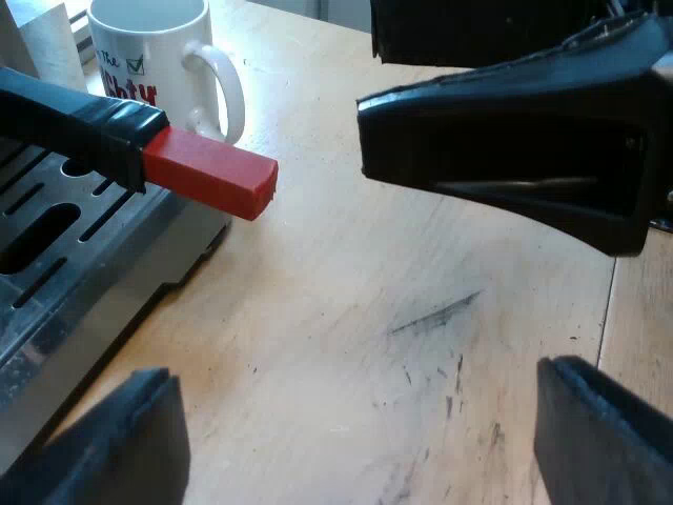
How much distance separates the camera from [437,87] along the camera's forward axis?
167 millimetres

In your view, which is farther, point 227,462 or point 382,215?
point 382,215

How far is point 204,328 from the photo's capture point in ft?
1.215

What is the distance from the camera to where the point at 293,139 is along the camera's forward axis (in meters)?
0.502

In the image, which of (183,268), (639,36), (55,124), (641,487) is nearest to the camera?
(641,487)

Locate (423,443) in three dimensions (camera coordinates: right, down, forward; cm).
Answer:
(4.0, 9.0, 33.0)

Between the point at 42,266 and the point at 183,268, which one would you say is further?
the point at 183,268

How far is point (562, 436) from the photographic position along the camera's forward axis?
10.7 cm

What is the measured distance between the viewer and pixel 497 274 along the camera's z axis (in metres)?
0.417

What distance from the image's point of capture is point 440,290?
40.3cm

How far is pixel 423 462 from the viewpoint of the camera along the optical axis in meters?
0.323

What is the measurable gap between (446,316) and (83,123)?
0.236m

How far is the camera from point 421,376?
1.176ft

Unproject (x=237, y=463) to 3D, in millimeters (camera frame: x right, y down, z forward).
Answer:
(-53, 96, 316)

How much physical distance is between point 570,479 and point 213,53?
0.384 metres

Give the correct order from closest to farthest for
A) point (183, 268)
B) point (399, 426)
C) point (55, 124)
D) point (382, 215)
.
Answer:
point (55, 124) → point (399, 426) → point (183, 268) → point (382, 215)

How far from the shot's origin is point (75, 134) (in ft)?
0.769

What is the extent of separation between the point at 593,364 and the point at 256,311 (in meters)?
0.200

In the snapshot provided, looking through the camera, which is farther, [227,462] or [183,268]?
[183,268]

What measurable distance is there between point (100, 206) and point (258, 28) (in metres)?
0.337

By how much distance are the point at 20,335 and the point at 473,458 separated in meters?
0.226

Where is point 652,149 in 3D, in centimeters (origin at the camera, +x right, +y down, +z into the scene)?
(7.1, -2.8, 15.0)
